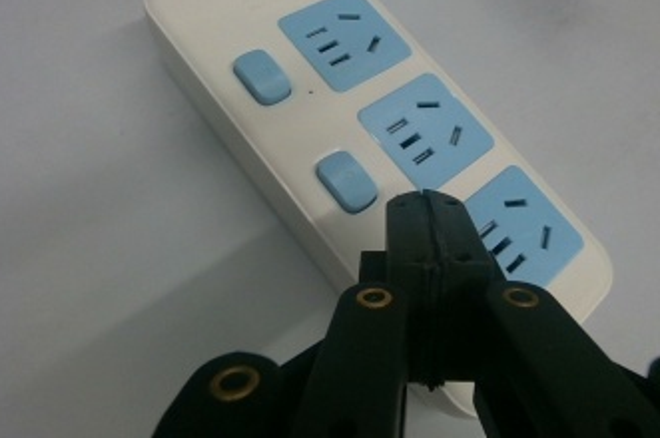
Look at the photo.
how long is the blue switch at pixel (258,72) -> 1.9cm
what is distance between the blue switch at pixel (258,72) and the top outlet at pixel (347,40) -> 3.3cm
